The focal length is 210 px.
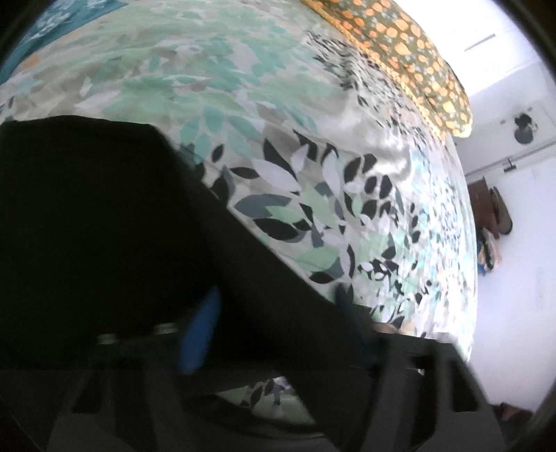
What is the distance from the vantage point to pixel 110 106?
14.4 cm

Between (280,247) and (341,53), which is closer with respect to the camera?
(280,247)

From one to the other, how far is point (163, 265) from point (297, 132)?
214mm

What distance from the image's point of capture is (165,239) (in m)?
0.147

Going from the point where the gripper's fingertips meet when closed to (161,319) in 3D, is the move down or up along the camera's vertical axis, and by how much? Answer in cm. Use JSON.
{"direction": "down", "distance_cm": 3.1}

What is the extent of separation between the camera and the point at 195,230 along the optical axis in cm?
16.0

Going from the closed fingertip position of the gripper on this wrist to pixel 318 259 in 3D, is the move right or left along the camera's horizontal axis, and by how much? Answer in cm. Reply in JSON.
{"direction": "right", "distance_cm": 4.6}

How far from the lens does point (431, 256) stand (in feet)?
1.154

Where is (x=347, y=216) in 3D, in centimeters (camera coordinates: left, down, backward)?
(-9.1, -1.7, -26.0)

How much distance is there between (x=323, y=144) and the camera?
0.868 ft

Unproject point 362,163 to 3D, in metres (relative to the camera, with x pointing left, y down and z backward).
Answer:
(-0.132, -0.100, -0.295)

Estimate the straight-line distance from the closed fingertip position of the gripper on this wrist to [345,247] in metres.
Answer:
0.144

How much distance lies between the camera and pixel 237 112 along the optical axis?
0.216m

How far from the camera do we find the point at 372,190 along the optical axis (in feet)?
0.966

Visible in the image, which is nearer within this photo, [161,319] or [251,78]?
[161,319]

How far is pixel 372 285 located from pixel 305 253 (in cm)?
11.3

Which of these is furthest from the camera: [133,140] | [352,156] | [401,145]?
[401,145]

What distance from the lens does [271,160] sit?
0.225 metres

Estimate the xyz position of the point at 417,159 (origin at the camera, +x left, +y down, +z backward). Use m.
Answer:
(-0.356, -0.177, -0.429)

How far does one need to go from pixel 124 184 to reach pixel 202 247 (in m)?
0.086

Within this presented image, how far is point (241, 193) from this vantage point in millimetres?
200

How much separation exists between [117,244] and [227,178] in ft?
0.380

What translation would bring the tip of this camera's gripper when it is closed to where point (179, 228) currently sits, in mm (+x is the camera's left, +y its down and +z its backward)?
(73, -36, -23)

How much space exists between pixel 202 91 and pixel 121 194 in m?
0.147

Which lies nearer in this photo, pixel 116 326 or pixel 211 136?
pixel 116 326

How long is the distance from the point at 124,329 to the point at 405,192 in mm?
441

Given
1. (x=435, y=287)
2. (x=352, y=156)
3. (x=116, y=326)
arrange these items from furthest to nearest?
(x=435, y=287) > (x=352, y=156) > (x=116, y=326)
